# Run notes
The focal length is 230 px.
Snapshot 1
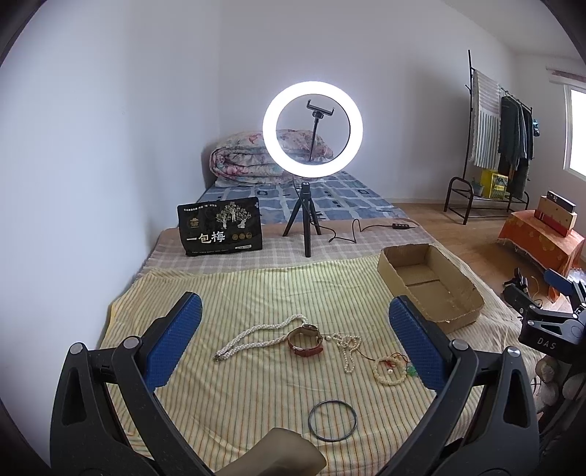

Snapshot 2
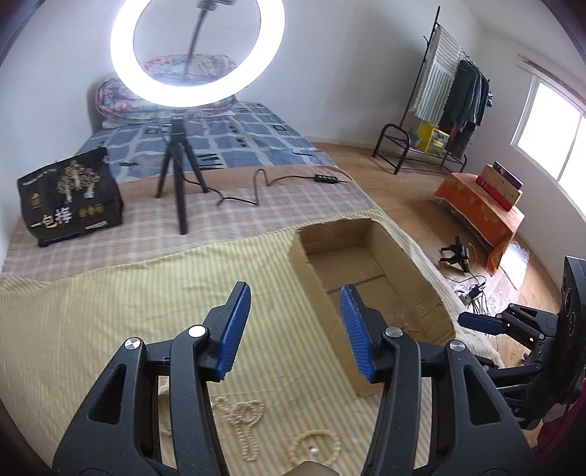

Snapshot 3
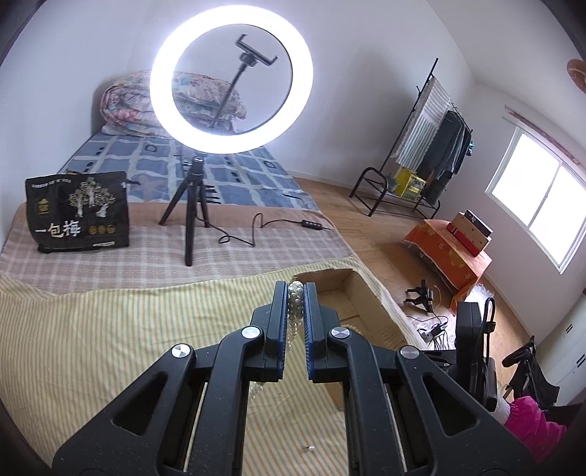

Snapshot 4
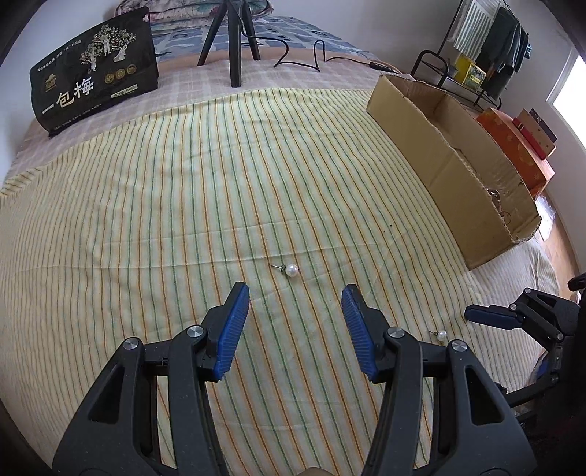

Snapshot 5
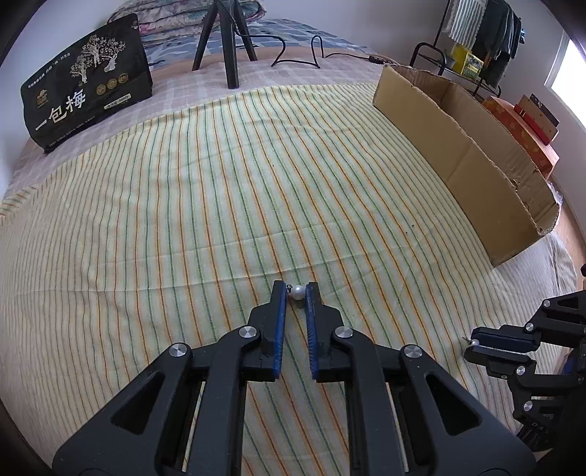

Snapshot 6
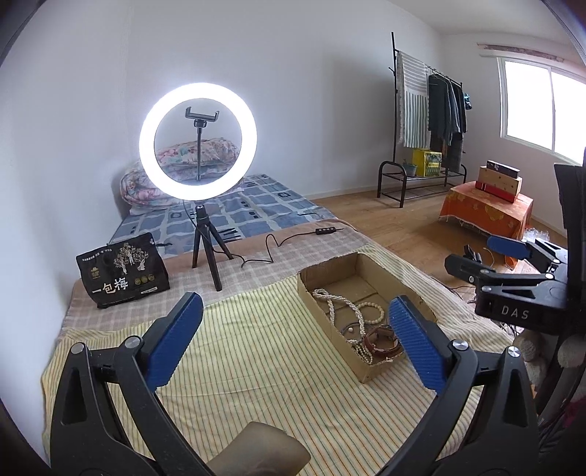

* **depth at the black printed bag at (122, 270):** 42.6 cm
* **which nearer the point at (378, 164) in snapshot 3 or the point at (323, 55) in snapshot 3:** The point at (323, 55) in snapshot 3
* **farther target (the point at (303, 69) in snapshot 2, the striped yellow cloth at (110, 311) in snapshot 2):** The point at (303, 69) in snapshot 2
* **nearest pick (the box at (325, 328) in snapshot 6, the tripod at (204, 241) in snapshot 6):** The box
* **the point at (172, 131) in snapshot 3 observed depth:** 29.2 cm
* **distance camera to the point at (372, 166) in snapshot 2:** 173.1 cm
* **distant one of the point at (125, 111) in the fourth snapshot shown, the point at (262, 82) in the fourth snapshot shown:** The point at (262, 82) in the fourth snapshot shown
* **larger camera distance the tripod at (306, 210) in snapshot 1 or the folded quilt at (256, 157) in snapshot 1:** The folded quilt
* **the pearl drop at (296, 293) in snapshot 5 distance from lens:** 12.2 cm
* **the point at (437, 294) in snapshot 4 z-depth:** 15.6 cm
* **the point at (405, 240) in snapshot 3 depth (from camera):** 169.9 cm
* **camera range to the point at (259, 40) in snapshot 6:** 129.1 cm
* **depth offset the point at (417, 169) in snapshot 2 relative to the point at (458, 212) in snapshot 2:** 67.4 cm
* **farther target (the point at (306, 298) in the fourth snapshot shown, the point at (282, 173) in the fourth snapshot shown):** The point at (282, 173) in the fourth snapshot shown
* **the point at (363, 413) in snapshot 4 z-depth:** 10.6 cm
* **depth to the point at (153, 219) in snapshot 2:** 36.9 cm
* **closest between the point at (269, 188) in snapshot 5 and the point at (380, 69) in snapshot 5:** The point at (269, 188) in snapshot 5
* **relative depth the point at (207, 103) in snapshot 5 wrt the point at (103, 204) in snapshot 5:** 7.8 cm
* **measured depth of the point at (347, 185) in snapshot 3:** 234.4 cm
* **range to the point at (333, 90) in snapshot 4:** 28.9 cm
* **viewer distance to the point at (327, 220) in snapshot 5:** 15.2 cm
